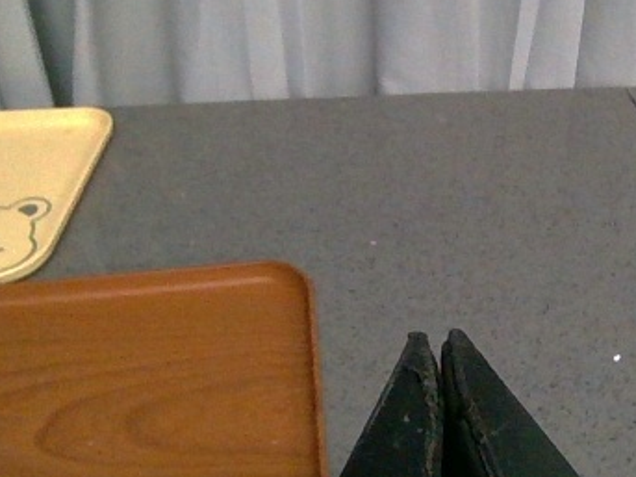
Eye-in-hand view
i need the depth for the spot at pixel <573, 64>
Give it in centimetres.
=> 64.2
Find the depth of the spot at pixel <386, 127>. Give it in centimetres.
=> 63.4
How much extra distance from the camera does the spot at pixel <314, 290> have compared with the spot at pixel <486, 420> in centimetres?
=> 37.4
